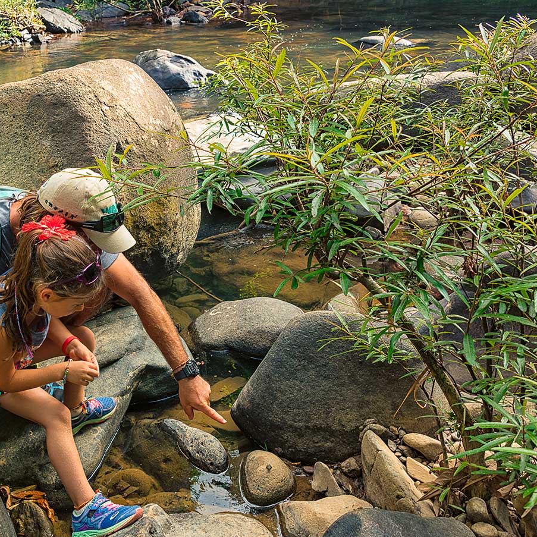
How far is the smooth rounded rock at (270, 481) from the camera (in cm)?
298.2
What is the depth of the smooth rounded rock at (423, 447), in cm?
289.5
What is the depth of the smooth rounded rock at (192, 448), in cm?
319.5
